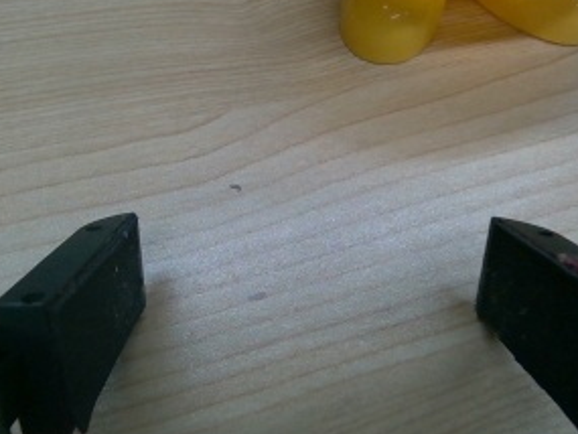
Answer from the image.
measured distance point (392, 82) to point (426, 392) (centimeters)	8.9
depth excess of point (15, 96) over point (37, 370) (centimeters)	6.7
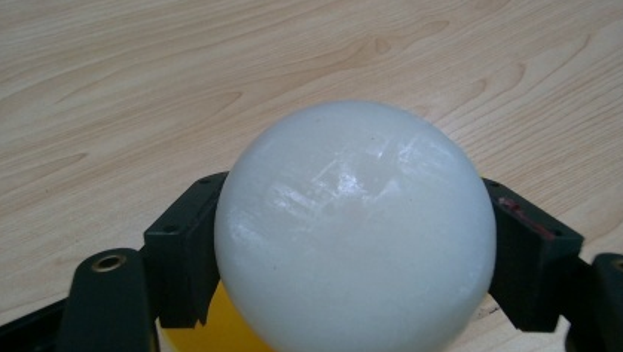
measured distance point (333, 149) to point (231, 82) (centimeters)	15.9
